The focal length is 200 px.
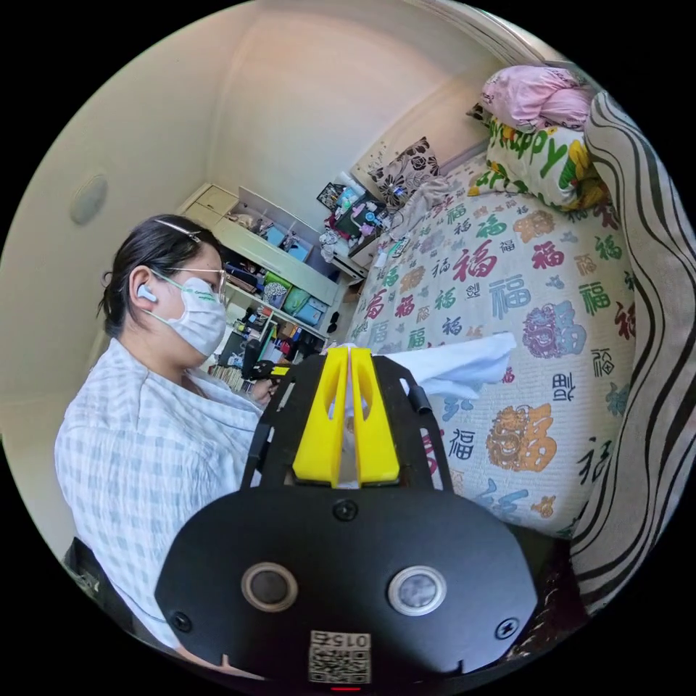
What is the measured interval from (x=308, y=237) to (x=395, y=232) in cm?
177.7

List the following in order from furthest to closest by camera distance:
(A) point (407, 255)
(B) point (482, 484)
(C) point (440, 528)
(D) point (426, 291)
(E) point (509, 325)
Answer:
(A) point (407, 255) → (D) point (426, 291) → (E) point (509, 325) → (B) point (482, 484) → (C) point (440, 528)

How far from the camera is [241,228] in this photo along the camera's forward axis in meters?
2.126

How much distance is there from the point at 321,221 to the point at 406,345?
2248 mm

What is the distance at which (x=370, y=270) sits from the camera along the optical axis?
141.8cm

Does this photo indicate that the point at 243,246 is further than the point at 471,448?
Yes

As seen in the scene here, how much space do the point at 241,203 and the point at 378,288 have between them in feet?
8.099

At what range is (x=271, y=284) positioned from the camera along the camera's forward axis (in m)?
2.417

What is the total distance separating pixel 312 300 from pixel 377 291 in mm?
1731

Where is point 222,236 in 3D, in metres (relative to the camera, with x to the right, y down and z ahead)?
(-1.598, -1.459, 1.997)

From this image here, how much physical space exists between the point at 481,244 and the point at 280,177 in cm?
228.7

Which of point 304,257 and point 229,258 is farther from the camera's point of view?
point 304,257

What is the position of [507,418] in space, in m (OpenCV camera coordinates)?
(0.354, 0.145, 0.366)

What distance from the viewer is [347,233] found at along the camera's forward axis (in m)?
1.921

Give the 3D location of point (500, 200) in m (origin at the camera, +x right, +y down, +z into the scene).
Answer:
(0.662, -0.676, 0.593)

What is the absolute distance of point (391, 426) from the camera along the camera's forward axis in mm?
72

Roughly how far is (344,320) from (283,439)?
250.4cm

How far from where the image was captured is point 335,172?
1564mm

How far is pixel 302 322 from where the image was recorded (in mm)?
2526

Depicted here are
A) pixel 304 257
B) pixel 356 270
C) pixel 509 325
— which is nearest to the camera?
pixel 509 325

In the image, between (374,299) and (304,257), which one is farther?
(304,257)

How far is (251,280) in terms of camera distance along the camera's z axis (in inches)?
92.64

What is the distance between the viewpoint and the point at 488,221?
627 millimetres
